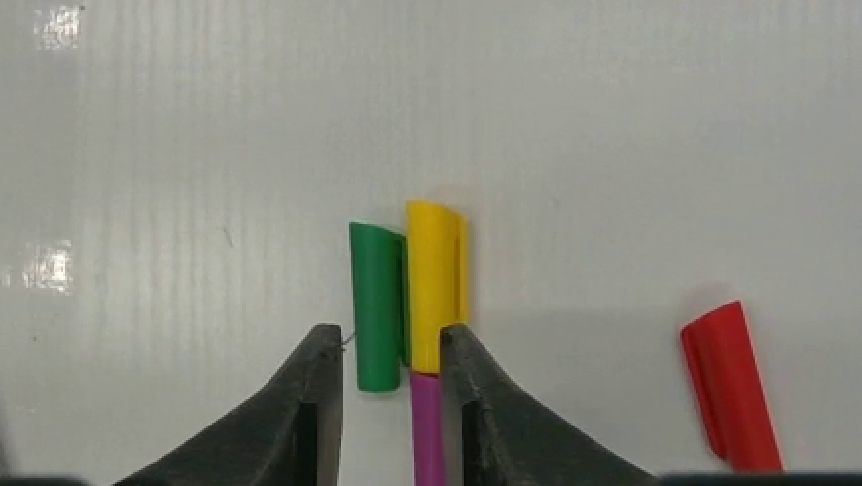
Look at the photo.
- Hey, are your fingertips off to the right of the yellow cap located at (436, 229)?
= No.
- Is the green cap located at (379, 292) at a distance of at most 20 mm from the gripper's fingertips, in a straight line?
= No.
